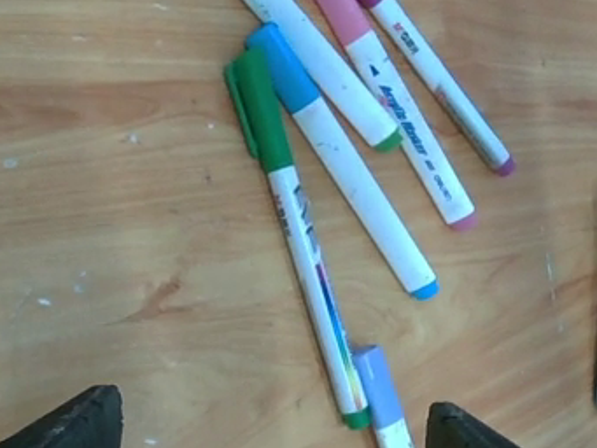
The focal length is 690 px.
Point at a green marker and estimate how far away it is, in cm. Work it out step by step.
Location: (247, 76)
Opposite edges: (241, 56), (365, 428)
Size in pixels = √((365 − 241)² + (428 − 56)²) = 392 px
Actual size ≈ 14.0 cm
Distance from the camera = focal length × actual size / size in pixels = 690 × 14.0 / 392 = 24.6 cm
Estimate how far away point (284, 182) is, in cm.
23.8
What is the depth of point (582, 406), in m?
0.36
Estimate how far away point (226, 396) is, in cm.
23.3
